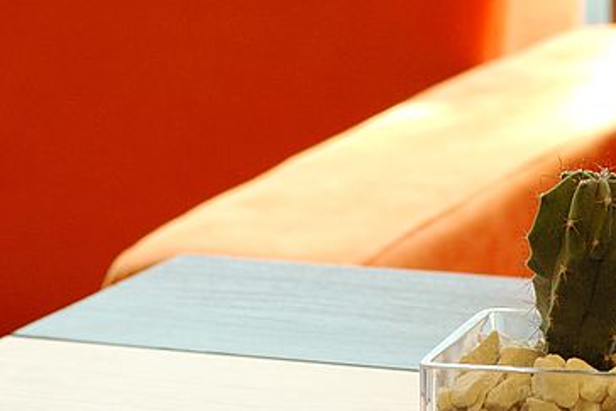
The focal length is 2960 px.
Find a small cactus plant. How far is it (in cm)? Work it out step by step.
Pixel: (589, 264)
Edges: (586, 361), (593, 171)
Apparent size = sqrt((593 - 586)**2 + (361 - 171)**2) = 190 px
Actual size ~ 5.9 cm
Distance = focal length * actual size / apparent size = 2960 * 5.9 / 190 = 91.9 cm
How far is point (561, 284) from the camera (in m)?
0.93
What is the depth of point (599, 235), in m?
0.92
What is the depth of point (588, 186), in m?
0.92
